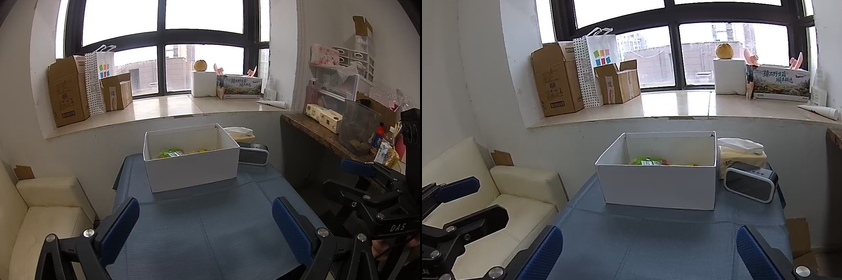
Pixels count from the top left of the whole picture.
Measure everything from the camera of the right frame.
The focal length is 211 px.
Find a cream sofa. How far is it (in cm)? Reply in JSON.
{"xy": [514, 190], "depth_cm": 112.0}
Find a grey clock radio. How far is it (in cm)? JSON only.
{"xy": [750, 180], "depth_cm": 46.3}
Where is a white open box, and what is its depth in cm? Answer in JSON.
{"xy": [658, 185], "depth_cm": 47.5}
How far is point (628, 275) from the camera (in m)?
0.350
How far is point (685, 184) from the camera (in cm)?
45.4
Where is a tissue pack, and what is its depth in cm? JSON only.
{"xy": [743, 150], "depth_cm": 51.4}
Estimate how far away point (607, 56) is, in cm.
108.2
